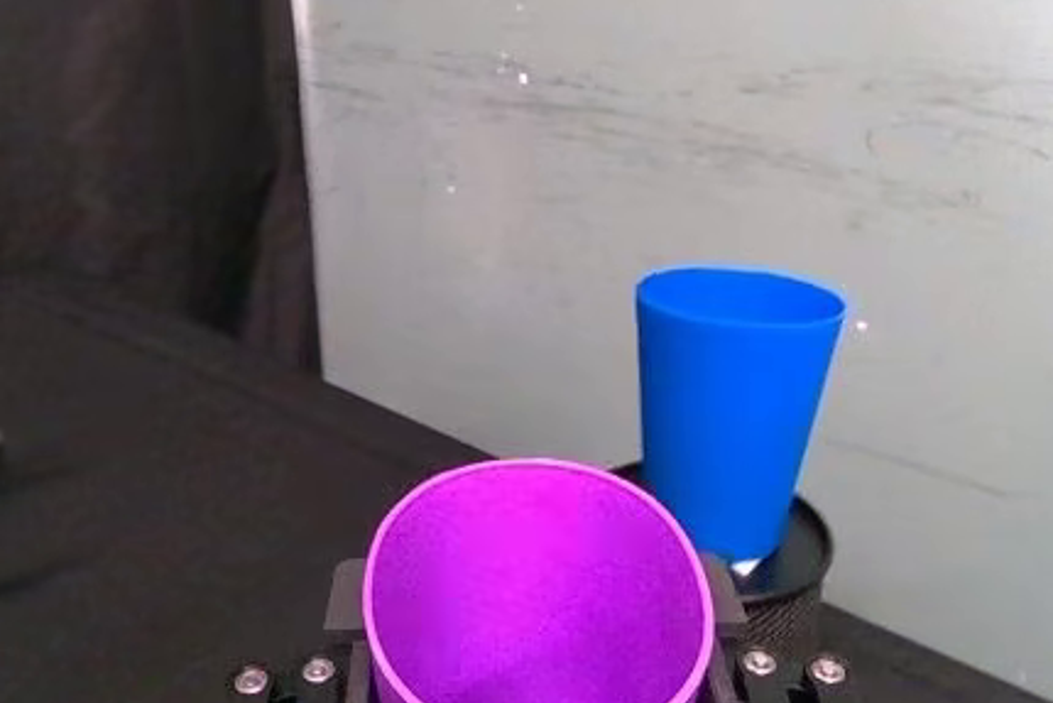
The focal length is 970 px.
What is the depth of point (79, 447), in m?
0.571
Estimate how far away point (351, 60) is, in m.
1.010
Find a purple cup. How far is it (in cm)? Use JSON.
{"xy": [539, 620], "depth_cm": 17.1}
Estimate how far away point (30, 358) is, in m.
0.696
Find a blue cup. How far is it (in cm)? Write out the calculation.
Location: (735, 339)
Edge pixels: (641, 385), (809, 431)
Apparent span = √((809 − 641)² + (431 − 385)²) = 174 px
Real span ≈ 5.1 cm
Depth = focal length × real span / apparent span = 970 × 5.1 / 174 = 28.4 cm
